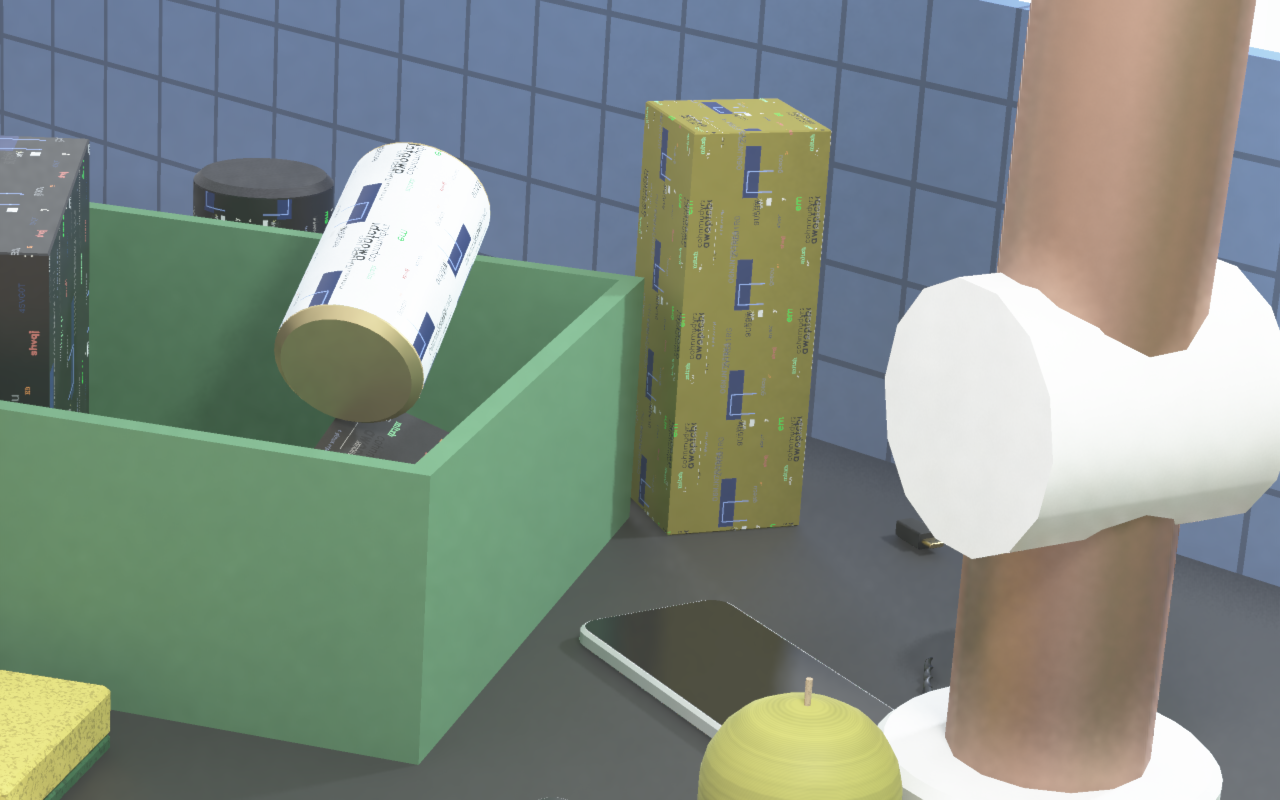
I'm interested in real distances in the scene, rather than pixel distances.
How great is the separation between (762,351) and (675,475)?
7.1 cm

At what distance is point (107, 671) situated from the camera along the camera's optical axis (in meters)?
1.20

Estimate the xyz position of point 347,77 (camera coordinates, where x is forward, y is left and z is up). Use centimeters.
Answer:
(196.2, 19.1, 21.0)

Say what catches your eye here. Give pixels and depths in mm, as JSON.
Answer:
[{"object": "plug", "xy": [916, 534], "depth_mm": 1430}]

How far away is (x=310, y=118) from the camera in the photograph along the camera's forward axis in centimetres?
199.3

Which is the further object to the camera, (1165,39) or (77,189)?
(77,189)

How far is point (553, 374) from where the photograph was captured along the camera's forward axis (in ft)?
4.21

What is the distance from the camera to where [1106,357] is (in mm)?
1043

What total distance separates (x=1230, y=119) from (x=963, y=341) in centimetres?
12.0

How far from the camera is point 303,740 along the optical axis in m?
1.19

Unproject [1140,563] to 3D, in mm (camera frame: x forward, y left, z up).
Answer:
(1081, -180, -59)

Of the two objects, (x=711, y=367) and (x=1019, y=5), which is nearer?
(x=711, y=367)

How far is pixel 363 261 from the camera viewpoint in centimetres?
128.0

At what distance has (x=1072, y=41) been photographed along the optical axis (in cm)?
102.3

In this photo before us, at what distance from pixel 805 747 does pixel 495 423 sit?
0.22 metres

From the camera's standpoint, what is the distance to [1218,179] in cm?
104.5

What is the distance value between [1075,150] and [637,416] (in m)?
0.46
